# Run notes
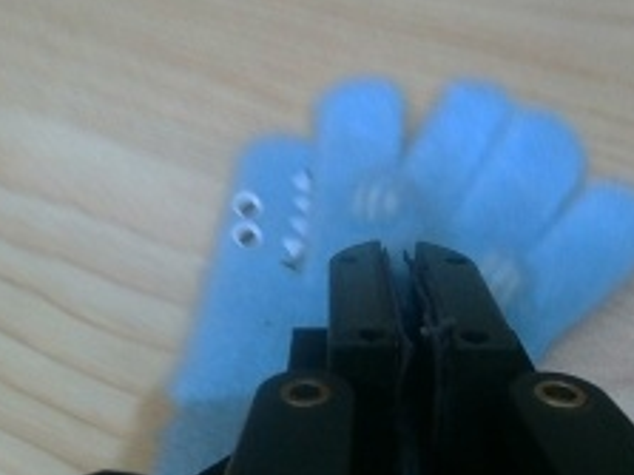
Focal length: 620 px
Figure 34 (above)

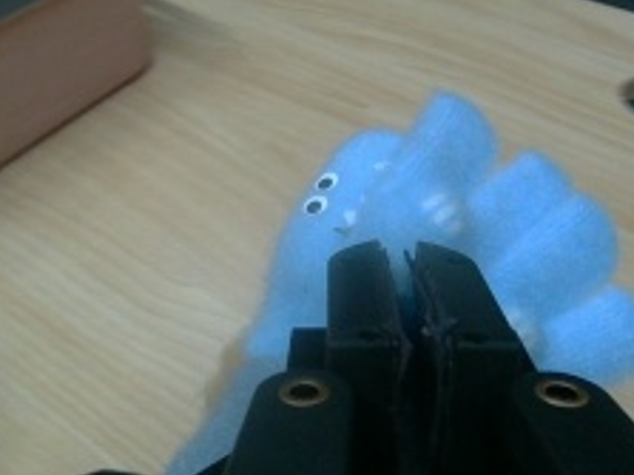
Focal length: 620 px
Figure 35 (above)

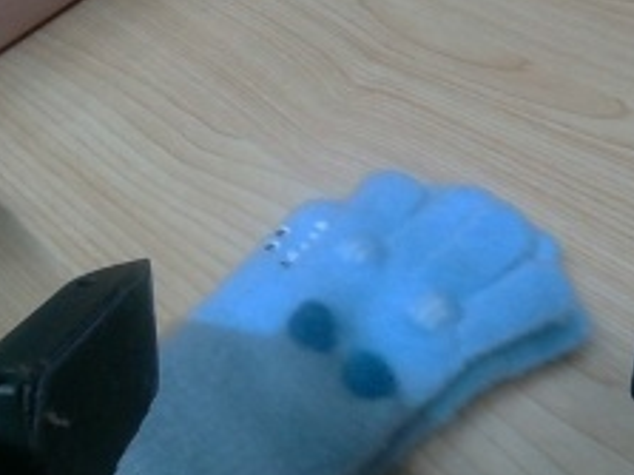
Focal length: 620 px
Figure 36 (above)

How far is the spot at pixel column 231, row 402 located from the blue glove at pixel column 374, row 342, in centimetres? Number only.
3.9
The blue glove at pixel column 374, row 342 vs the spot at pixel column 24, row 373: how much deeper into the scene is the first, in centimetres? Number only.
9.3
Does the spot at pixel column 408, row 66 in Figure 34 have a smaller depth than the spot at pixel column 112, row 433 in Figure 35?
yes
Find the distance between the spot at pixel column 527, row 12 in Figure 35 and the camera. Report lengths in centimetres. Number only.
42.7
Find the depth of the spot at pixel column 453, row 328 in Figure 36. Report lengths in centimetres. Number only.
16.0
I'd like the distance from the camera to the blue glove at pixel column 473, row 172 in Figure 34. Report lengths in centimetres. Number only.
11.9
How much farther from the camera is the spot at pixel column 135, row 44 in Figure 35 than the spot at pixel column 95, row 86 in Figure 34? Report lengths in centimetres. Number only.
21.8
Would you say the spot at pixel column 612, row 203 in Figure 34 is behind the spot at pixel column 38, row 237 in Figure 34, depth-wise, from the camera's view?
no
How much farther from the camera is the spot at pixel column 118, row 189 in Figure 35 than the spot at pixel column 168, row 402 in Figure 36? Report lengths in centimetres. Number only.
17.5
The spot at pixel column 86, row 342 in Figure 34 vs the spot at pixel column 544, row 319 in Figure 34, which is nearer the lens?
spot at pixel column 544, row 319 in Figure 34
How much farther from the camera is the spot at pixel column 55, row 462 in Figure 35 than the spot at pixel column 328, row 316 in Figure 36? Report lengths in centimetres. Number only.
6.6
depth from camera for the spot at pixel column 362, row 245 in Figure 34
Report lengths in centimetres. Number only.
10.4
